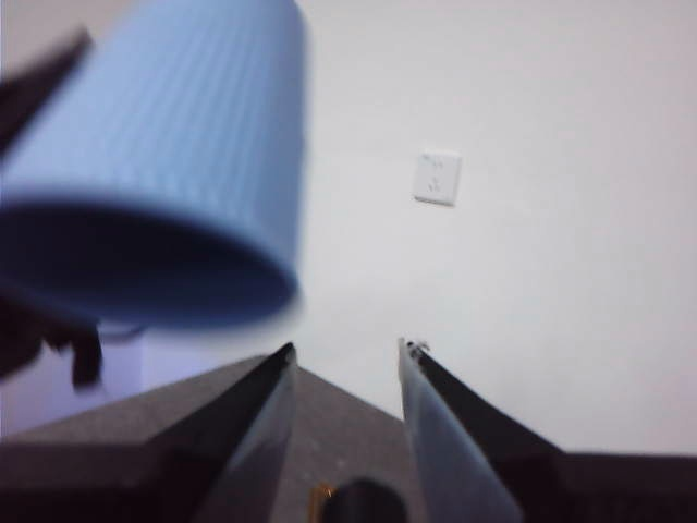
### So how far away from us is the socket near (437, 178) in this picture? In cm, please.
approx. 89.4 cm

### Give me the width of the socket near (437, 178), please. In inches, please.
approx. 3.3 in

